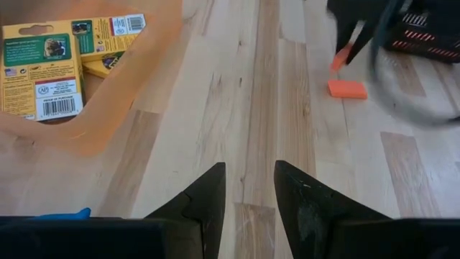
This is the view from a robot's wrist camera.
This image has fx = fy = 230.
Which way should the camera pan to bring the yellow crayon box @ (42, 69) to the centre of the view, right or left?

left

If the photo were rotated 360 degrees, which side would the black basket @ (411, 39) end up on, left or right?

right

